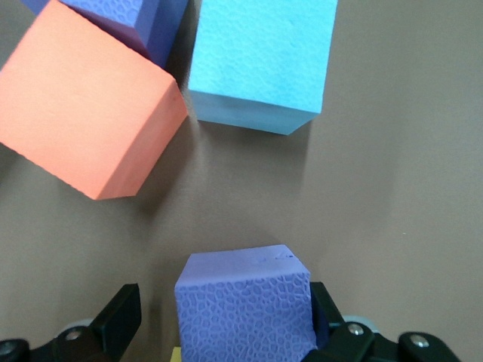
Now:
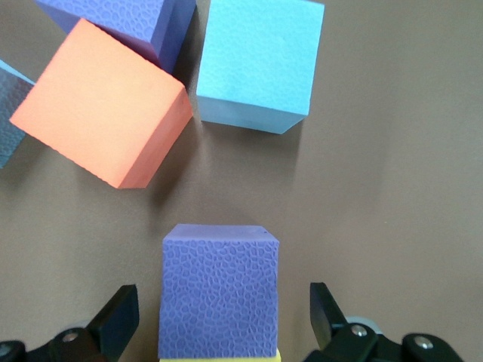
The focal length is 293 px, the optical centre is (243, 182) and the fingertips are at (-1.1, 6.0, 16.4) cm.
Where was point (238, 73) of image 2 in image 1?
[237, 64]
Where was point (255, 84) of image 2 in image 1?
[258, 77]
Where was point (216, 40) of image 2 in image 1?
[213, 24]
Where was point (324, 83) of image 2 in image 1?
[336, 77]
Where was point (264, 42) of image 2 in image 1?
[269, 27]
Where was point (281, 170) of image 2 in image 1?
[288, 175]
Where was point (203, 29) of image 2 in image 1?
[197, 12]
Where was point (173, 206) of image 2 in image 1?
[166, 216]
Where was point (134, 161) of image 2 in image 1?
[115, 168]
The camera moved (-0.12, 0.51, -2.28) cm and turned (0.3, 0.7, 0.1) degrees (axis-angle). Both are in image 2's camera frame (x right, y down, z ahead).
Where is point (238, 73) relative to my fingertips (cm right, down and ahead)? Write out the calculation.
Match in image 1: (237, 64)
Lens distortion: small
With the camera's turn undone = (237, 64) rotated by (-0.3, -0.7, -0.1) degrees = (233, 66)
Disparity in y = 66 - 73 = -7 px, too small to triangulate
Estimated depth ≈ 14.7 cm
Right of the camera = (x - centre x) · depth / focal length = (238 - 243) · 14.7 / 293 = -0.3 cm
Down from the camera = (y - centre y) · depth / focal length = (73 - 182) · 14.7 / 293 = -5.5 cm
From the fingertips = (right, down, depth) - fingertips = (-0.3, -5.5, 14.7) - (-1.1, 6.0, 16.4) = (0.8, -11.5, -1.7) cm
Between the fingers? no
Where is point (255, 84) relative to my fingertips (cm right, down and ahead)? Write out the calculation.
Match in image 1: (258, 77)
Lens distortion: small
With the camera's turn undone = (258, 77) rotated by (-0.3, -0.7, -0.1) degrees = (254, 79)
Disparity in y = 79 - 84 = -5 px, too small to triangulate
Estimated depth ≈ 14.8 cm
Right of the camera = (x - centre x) · depth / focal length = (255 - 243) · 14.8 / 293 = 0.6 cm
Down from the camera = (y - centre y) · depth / focal length = (84 - 182) · 14.8 / 293 = -5.0 cm
From the fingertips = (right, down, depth) - fingertips = (0.6, -5.0, 14.8) - (-1.1, 6.0, 16.4) = (1.7, -11.0, -1.6) cm
Between the fingers? no
